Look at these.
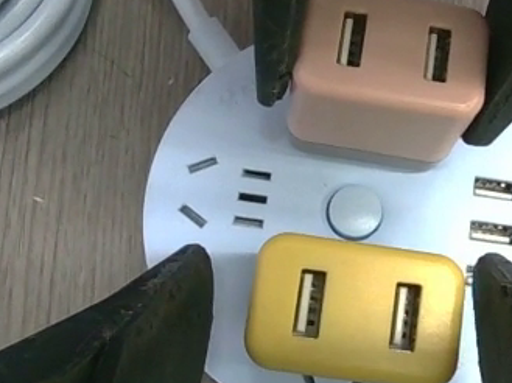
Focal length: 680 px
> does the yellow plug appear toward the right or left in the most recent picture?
right
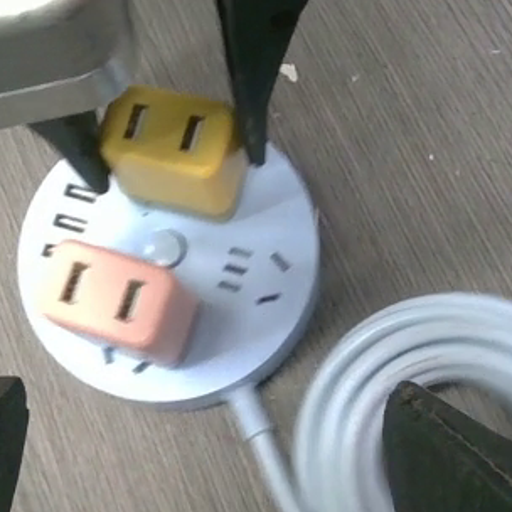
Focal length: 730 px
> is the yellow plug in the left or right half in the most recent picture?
left
